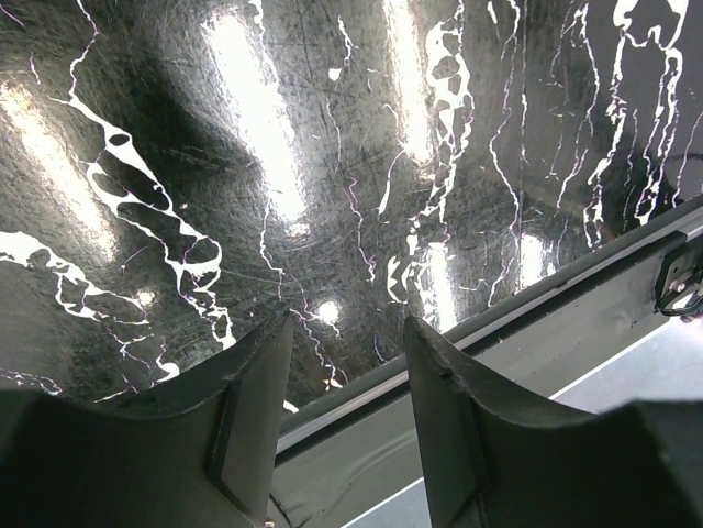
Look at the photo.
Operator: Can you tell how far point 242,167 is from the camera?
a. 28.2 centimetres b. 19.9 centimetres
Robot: b. 19.9 centimetres
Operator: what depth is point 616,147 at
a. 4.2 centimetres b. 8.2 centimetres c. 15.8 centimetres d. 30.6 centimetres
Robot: d. 30.6 centimetres
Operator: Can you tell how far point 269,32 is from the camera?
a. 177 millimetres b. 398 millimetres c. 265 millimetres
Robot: a. 177 millimetres
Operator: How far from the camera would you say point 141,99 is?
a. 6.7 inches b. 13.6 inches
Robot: a. 6.7 inches
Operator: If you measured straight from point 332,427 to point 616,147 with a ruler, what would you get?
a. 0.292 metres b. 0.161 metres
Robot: a. 0.292 metres
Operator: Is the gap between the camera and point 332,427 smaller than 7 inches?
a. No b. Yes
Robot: a. No
